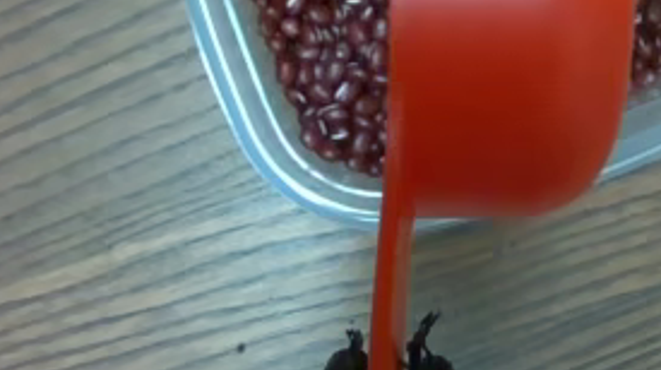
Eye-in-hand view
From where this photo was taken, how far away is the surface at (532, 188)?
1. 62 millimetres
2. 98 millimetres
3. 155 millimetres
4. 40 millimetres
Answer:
2
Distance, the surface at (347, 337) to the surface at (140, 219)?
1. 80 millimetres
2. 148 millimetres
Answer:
1
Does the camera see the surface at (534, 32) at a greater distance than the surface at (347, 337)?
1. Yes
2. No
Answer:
2
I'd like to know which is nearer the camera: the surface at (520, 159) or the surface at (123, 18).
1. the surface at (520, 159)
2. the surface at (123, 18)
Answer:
1
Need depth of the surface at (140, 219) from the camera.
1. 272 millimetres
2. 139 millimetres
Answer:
1
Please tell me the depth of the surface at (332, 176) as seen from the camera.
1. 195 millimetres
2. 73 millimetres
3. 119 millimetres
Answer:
1
